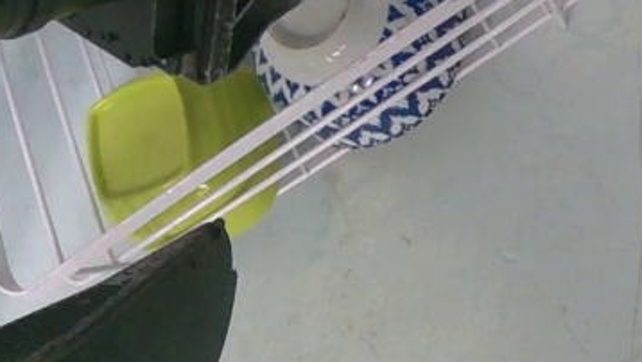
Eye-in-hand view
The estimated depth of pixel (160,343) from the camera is 11.8cm.
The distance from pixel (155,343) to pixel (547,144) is 29.0cm.
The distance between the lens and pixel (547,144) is 36.9cm.
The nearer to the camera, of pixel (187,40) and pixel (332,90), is pixel (187,40).
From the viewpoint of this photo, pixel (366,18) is 34.9cm away.
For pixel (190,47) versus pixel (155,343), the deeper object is pixel (190,47).
